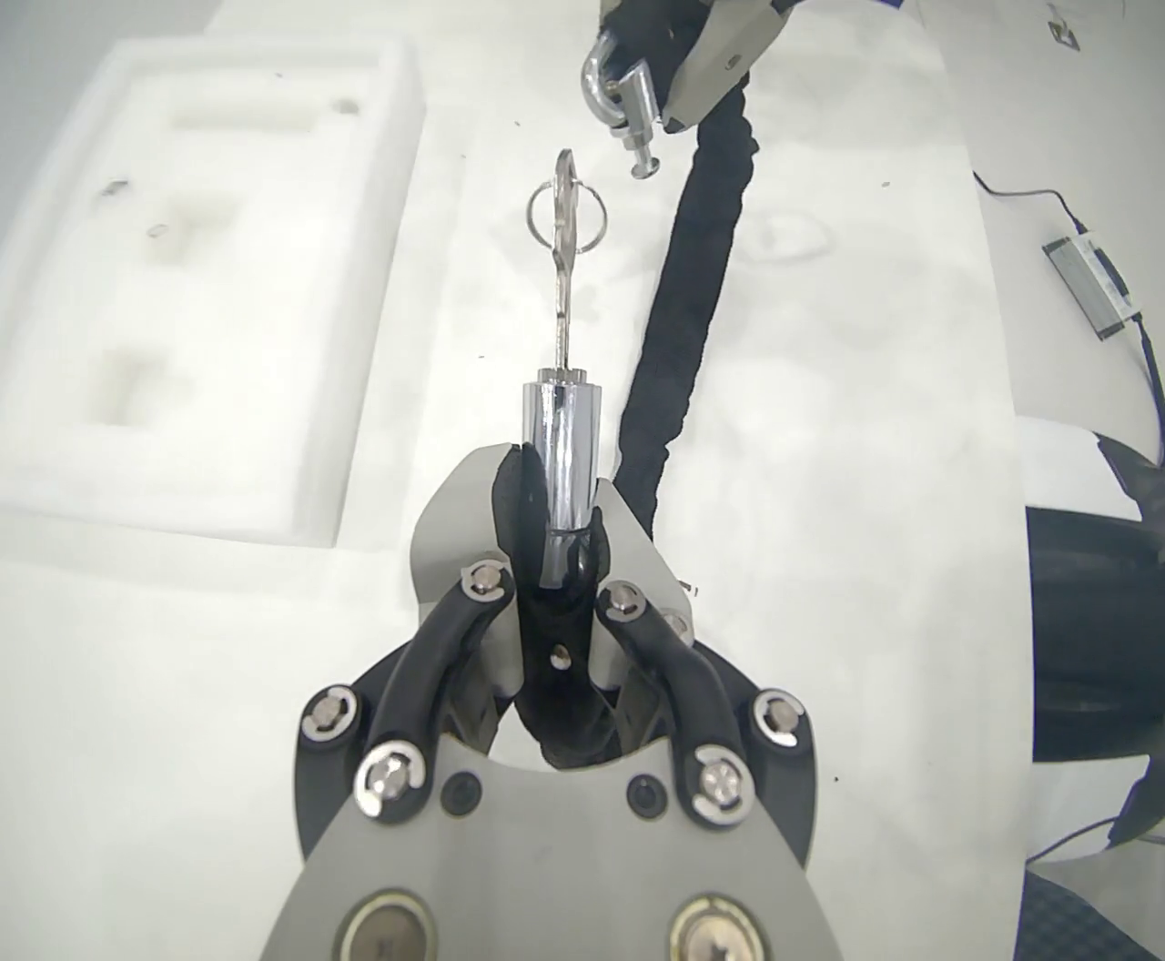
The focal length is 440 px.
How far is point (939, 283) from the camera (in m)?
0.274
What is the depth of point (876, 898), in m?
0.198
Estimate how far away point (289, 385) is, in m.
0.197
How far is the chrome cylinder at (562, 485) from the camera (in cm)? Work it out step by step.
True span ≈ 5.6 cm
Endpoints: (562, 369), (562, 584)
Span in pixels = 584 - 369 = 215 px
Depth = focal length · true span / span in pixels = 440 · 5.6 / 215 = 11.5 cm
